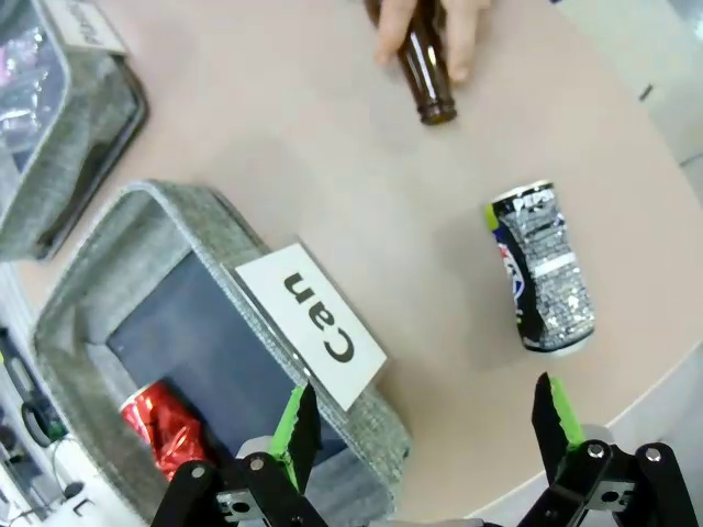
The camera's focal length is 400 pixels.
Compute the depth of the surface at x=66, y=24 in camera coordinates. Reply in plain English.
That's 25.2 centimetres.
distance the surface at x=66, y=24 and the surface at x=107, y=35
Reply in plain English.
They're about 5.1 centimetres apart.
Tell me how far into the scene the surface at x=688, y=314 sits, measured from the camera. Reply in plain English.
I'd estimate 24.1 centimetres.
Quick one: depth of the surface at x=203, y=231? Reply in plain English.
Estimated at 23.8 centimetres.
